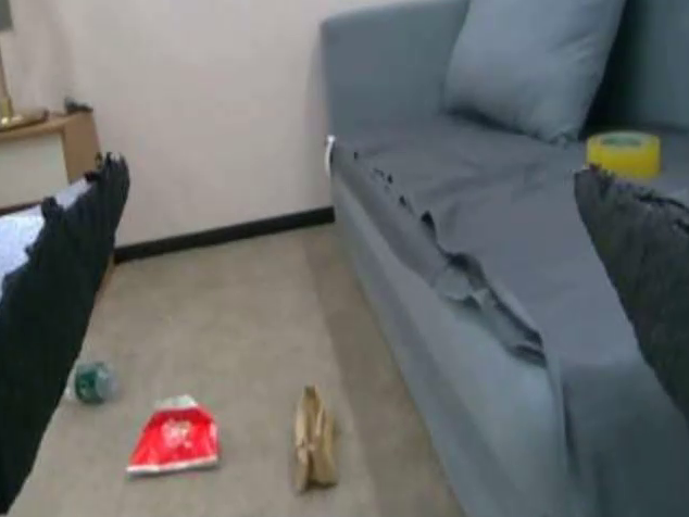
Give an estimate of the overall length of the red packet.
14.9 centimetres
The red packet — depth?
98.6 centimetres
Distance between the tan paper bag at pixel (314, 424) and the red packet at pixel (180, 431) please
25.2 centimetres
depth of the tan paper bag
95.8 centimetres
